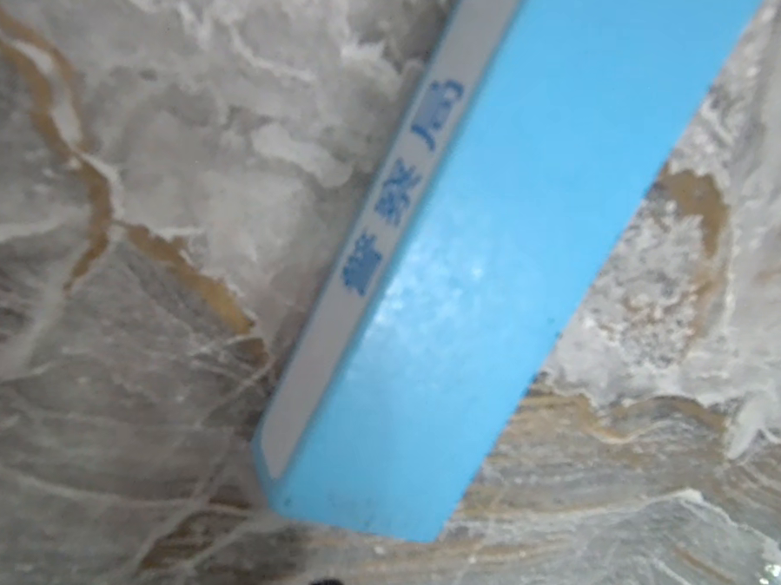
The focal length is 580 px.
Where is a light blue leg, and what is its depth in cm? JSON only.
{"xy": [529, 177], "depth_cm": 6.7}
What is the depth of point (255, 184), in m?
0.073
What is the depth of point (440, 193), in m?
0.065
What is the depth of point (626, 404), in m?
0.108
